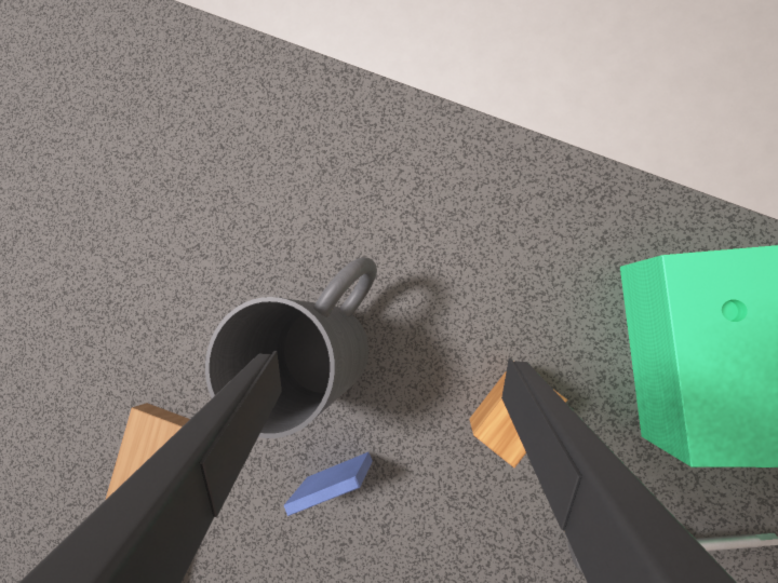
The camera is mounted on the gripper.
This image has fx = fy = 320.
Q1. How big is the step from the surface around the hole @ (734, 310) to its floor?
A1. Around 0.005 m

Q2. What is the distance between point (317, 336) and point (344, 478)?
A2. Around 0.098 m

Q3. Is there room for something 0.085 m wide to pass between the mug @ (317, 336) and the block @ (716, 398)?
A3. Yep

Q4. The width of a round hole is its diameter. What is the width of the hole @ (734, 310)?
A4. Around 0.012 m

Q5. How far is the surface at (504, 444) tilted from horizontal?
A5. Around 0°

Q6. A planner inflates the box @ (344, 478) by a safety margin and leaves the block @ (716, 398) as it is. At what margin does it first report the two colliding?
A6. Around 0.182 m

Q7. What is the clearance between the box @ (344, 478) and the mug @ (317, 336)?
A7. Around 0.047 m

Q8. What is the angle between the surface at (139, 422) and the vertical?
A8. Around 90°

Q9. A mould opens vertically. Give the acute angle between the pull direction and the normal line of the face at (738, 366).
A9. Around 0°

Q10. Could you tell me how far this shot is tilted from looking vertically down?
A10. Around 10°

